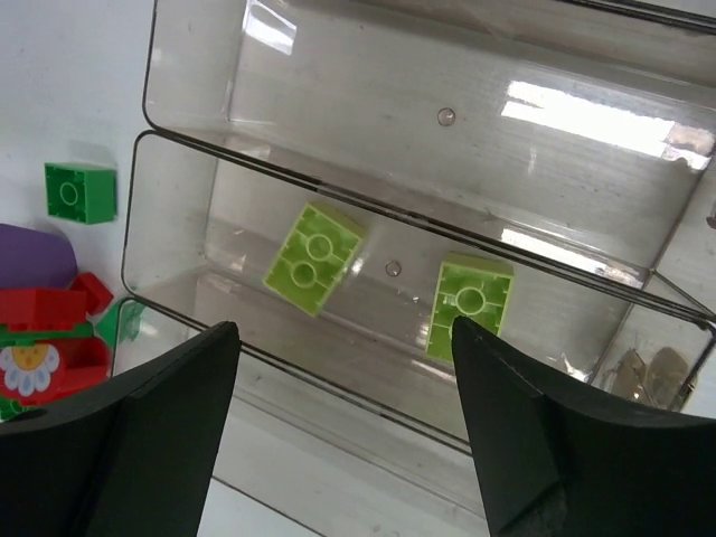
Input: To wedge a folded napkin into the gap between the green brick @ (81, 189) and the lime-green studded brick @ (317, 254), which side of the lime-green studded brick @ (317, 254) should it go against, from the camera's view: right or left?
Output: left
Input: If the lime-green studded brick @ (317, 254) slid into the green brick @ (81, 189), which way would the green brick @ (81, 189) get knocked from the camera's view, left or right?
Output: left
